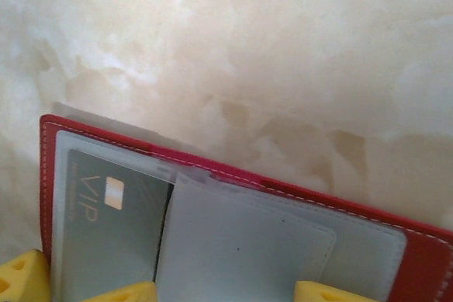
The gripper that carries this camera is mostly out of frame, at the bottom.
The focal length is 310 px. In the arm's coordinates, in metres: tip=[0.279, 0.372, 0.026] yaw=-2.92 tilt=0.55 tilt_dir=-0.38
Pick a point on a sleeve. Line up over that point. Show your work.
Sleeve: at (239, 248)
Where the gripper would land: (239, 281)
Error right in the picture: about 0.000 m
Error up in the picture: about 0.011 m
Picture right, in the arm's axes = (cos(yaw), sin(yaw)) = (cos(-2.92), sin(-2.92)) = (-0.976, -0.220)
Picture up, in the arm's axes = (-sin(yaw), cos(yaw)) = (0.220, -0.976)
Move = error right * picture right + error up * picture up = 0.000 * (-0.976, -0.220) + 0.011 * (0.220, -0.976) = (0.002, -0.011) m
Target = tip + move = (0.279, 0.372) + (0.002, -0.011) = (0.281, 0.361) m
Distance to move = sqrt(0.002^2 + (-0.011)^2) = 0.011 m
Lined up before moving (within 0.02 m)? 0.011 < 0.02, so yes
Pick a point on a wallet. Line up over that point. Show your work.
Wallet: at (433, 266)
Where the gripper would land: (239, 281)
Error right in the picture: about 0.054 m
Error up in the picture: about 0.013 m
Picture right, in the arm's axes = (cos(yaw), sin(yaw)) = (cos(-2.92), sin(-2.92)) = (-0.976, -0.220)
Picture up, in the arm's axes = (-sin(yaw), cos(yaw)) = (0.220, -0.976)
Move = error right * picture right + error up * picture up = 0.054 * (-0.976, -0.220) + 0.013 * (0.220, -0.976) = (-0.050, -0.025) m
Target = tip + move = (0.279, 0.372) + (-0.050, -0.025) = (0.229, 0.347) m
Distance to move = sqrt((-0.050)^2 + (-0.025)^2) = 0.056 m
Lined up before moving (within 0.02 m)? 0.056 >= 0.02, so no
